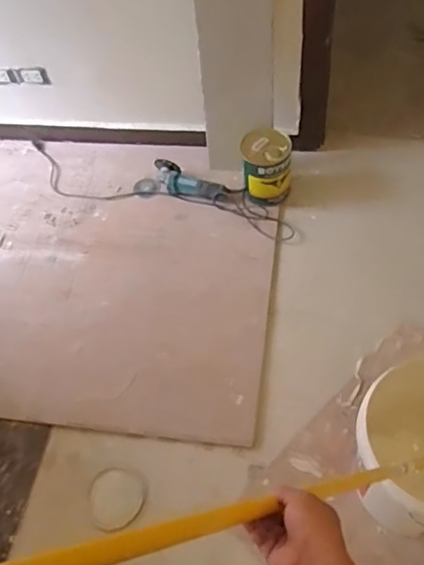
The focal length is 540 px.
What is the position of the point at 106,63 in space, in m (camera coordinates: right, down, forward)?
(-0.381, -0.797, 1.974)

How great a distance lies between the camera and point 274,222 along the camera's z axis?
176.2 centimetres

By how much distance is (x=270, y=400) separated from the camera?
1.449m

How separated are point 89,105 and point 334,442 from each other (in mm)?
1478

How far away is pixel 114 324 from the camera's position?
1.627 m

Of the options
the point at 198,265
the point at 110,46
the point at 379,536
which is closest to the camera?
the point at 379,536

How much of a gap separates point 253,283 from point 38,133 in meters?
1.056

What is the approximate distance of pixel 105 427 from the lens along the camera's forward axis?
4.810ft

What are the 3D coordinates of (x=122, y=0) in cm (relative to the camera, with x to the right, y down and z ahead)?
(-31.4, -98.6, 189.6)

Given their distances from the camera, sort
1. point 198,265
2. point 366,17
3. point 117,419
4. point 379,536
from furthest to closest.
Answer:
point 366,17
point 198,265
point 117,419
point 379,536

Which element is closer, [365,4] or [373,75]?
[373,75]

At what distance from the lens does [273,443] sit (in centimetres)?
138.3

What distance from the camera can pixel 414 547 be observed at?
120.7 centimetres

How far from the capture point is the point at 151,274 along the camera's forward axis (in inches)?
67.19

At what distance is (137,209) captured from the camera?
72.28 inches

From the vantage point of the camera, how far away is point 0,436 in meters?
1.462

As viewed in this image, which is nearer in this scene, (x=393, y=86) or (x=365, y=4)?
(x=393, y=86)

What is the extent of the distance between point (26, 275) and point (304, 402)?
3.112 ft

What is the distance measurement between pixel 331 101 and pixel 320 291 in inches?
36.68

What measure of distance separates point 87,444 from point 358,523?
2.298 feet

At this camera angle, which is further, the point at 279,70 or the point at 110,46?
the point at 110,46

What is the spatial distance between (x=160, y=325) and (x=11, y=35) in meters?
1.223

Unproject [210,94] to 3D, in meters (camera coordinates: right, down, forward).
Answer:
(-0.004, -0.591, 1.700)
